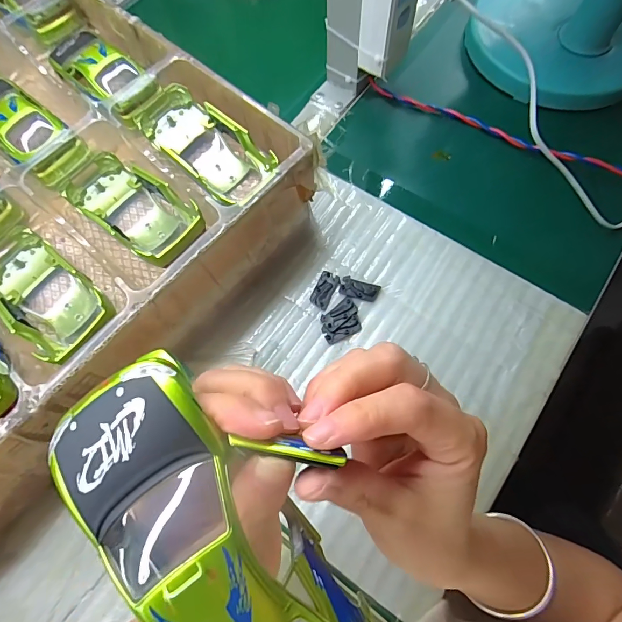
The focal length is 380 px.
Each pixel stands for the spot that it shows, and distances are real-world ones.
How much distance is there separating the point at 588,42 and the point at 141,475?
538 mm

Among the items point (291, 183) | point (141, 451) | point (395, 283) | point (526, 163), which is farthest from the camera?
point (526, 163)

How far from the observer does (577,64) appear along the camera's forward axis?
0.40 m

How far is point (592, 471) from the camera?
0.82 m

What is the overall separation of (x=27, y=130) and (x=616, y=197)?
529 mm

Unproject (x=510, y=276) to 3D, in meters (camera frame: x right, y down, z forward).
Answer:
(0.176, -0.031, 0.332)

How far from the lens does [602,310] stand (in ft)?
5.23

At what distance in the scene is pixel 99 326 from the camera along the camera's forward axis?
9.16 inches

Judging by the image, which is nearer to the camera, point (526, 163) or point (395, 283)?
point (395, 283)

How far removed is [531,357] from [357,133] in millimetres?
284

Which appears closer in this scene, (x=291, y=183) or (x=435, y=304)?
(x=291, y=183)

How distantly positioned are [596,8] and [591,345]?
2.694 ft

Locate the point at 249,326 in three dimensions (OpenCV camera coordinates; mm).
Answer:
(-54, 13, 331)

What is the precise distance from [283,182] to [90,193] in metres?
0.17

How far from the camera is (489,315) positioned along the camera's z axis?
12.61 inches

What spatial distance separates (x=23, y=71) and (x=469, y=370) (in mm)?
499

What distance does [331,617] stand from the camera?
0.11m

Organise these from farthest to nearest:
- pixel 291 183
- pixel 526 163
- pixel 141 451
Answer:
pixel 526 163 → pixel 291 183 → pixel 141 451

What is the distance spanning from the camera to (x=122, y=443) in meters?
0.12

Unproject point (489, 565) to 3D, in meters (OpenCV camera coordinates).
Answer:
(0.090, 0.128, 0.189)

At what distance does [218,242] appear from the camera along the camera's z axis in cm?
25.2

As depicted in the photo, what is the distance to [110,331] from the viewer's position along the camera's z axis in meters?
0.23

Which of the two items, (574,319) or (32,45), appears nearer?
(574,319)
